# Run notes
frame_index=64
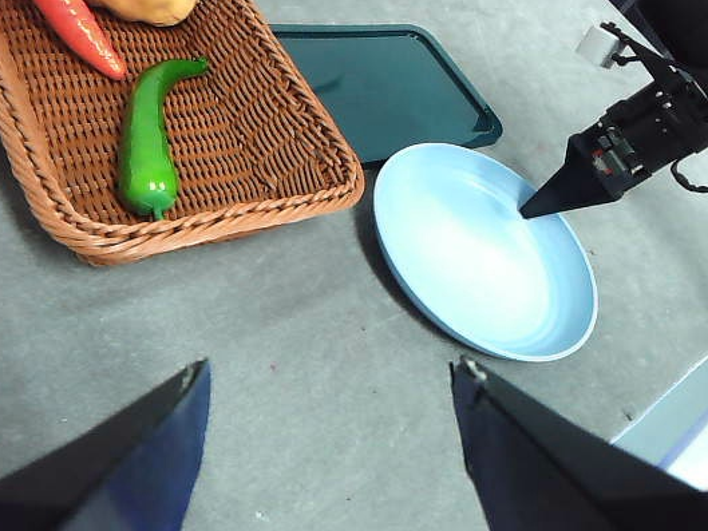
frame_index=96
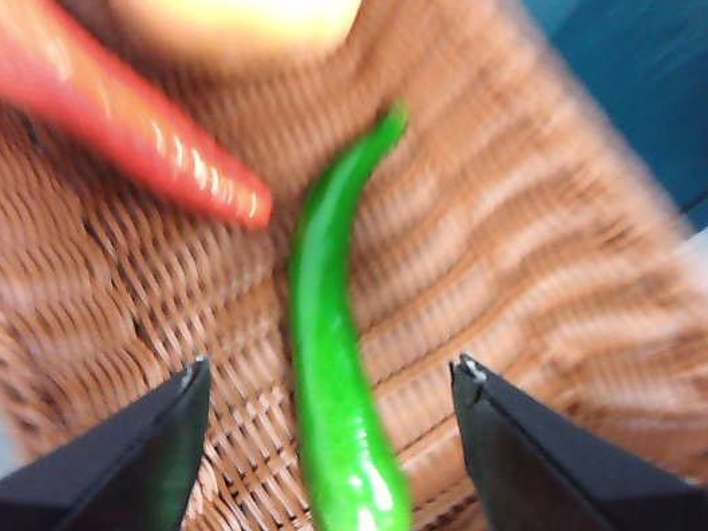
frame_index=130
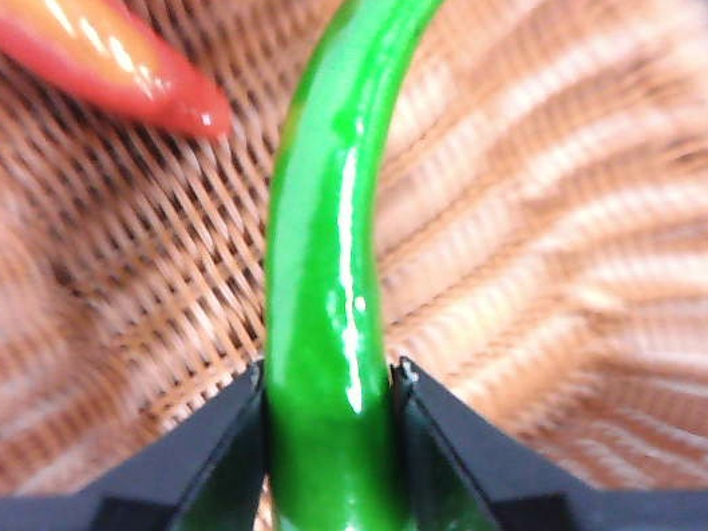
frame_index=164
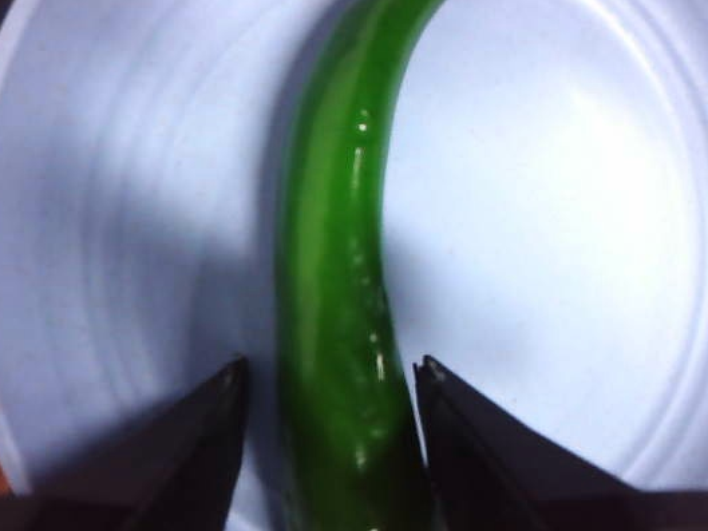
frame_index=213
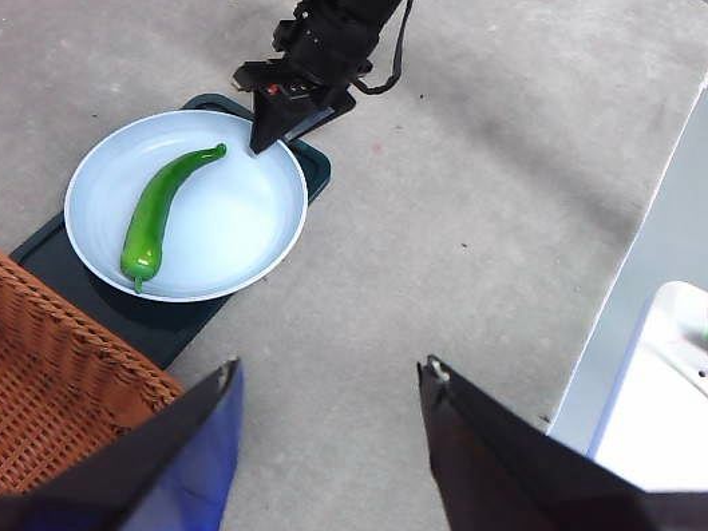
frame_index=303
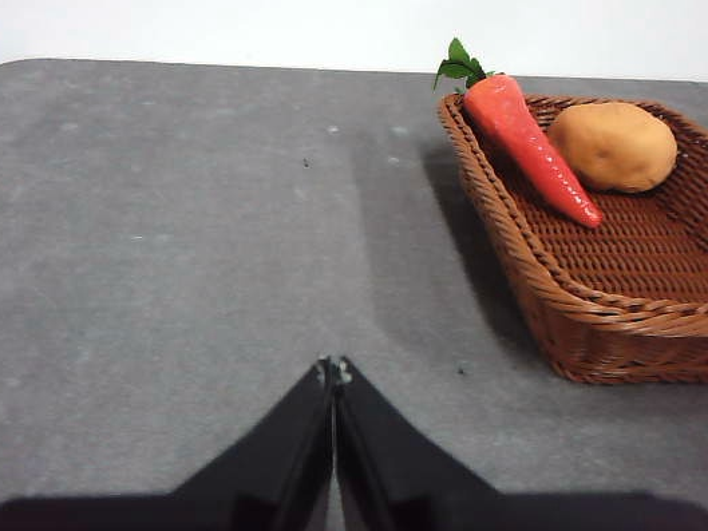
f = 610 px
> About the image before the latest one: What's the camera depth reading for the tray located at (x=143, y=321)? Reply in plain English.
Somewhere near 47.6 centimeters.
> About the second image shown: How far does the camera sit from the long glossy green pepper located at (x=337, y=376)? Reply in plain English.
Maybe 20.1 centimeters.
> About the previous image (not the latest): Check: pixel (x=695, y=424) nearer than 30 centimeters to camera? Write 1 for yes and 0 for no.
0
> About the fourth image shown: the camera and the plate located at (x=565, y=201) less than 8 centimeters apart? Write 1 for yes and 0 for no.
0
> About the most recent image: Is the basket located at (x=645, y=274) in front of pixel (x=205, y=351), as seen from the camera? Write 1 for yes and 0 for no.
0
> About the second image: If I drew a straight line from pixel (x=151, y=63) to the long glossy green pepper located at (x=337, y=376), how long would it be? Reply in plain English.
About 13.9 centimeters apart.
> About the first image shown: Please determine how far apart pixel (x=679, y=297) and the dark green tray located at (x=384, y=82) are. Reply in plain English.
Roughly 34.6 centimeters.
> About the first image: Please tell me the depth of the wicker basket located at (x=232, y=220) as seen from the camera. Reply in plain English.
About 31.4 centimeters from the camera.
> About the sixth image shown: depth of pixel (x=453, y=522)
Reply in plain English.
About 5.5 centimeters from the camera.
